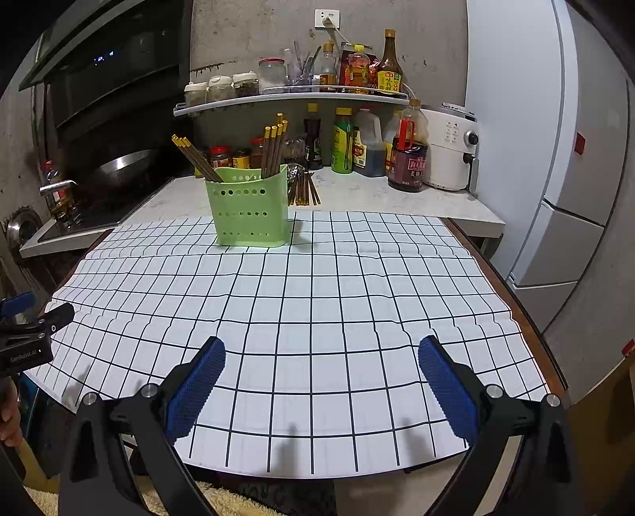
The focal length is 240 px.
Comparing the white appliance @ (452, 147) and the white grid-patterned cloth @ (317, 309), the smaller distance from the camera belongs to the white grid-patterned cloth.
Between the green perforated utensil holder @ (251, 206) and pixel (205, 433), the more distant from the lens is the green perforated utensil holder @ (251, 206).
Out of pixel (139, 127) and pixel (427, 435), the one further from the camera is pixel (139, 127).
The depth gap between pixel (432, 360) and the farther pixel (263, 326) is 0.205 m.
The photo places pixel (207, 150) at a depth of 0.792 m.
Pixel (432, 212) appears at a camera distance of 0.589 m.
